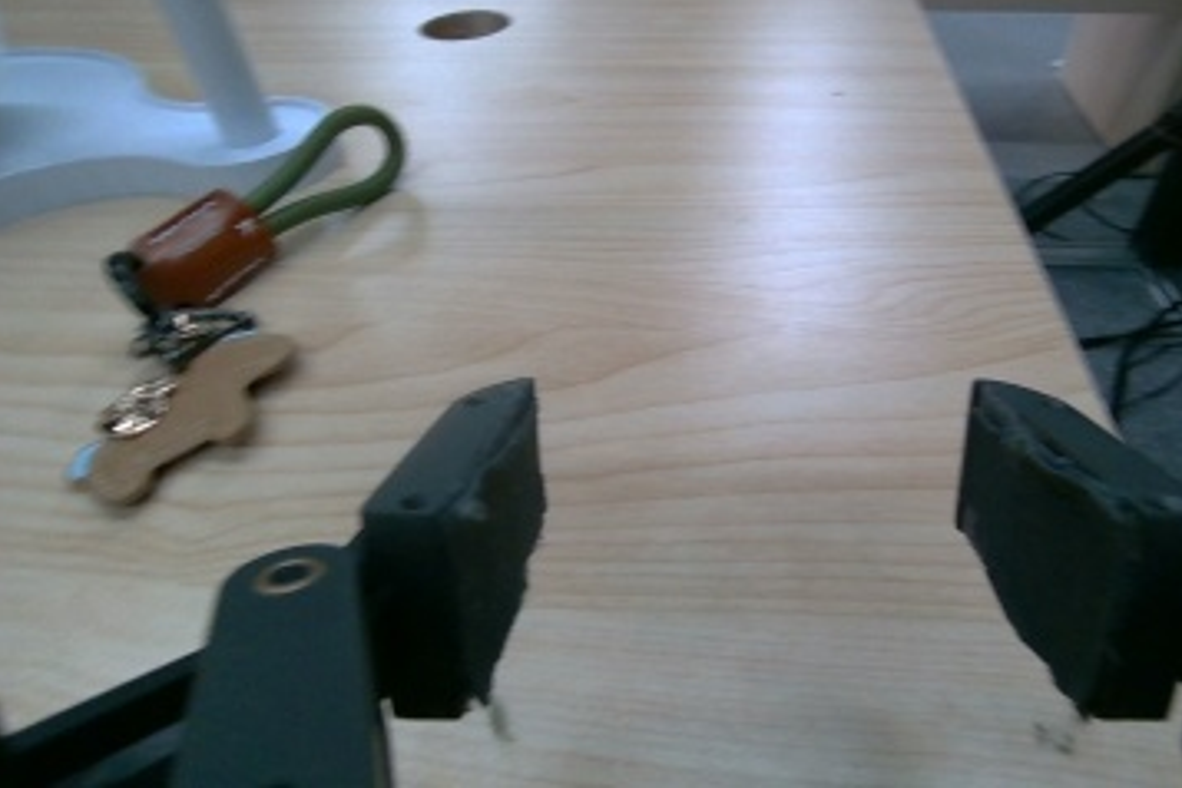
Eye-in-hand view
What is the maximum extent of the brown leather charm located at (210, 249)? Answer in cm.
3.7 cm
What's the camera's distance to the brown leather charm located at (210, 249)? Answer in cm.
20.9 cm
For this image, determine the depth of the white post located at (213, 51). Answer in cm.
24.4 cm
